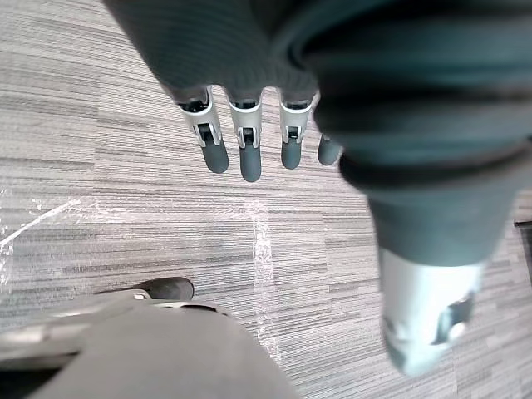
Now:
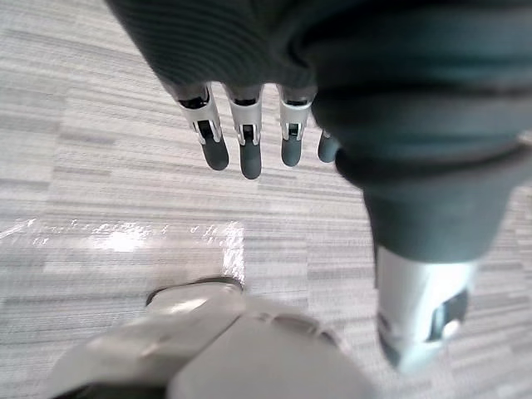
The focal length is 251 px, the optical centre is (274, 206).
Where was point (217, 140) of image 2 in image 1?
on the gripper
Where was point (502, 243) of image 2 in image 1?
hidden
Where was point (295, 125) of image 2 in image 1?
on the gripper
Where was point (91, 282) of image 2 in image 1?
[141, 252]
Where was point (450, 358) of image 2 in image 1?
hidden
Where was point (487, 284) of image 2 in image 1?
hidden
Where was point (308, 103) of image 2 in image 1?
on the gripper
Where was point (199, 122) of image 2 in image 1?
on the gripper
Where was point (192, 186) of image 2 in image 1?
hidden
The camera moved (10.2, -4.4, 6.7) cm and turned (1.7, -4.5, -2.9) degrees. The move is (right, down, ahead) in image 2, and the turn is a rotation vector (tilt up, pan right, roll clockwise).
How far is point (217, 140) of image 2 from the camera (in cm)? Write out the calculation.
Same point in image 1: it moves with the camera, so can't triangulate
Depth by eye ≈ 15.1 cm
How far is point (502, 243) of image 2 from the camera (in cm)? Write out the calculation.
Same point in image 1: hidden, so can't triangulate
Depth by eye ≈ 92.9 cm
